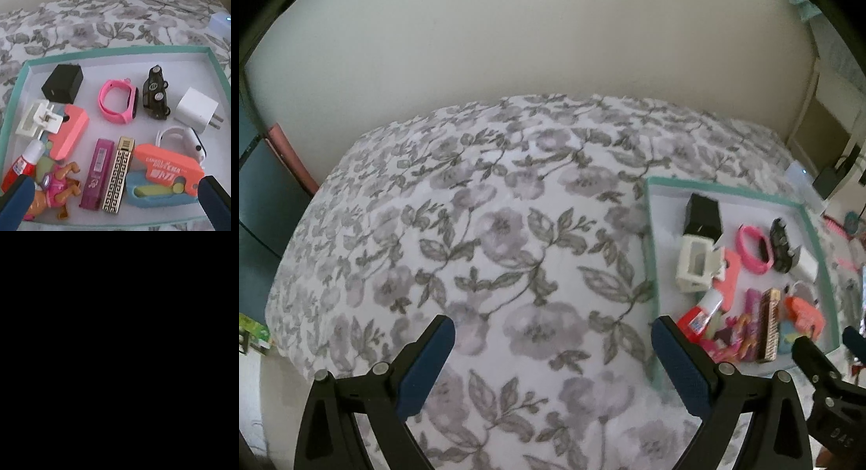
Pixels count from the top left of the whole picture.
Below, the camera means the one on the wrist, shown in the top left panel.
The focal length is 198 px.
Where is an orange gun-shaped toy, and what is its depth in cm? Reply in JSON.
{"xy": [167, 165], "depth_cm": 16.8}
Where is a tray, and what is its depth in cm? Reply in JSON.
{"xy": [9, 117], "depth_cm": 23.4}
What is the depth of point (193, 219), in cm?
16.5
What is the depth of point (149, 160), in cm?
17.2
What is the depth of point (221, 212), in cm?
7.5
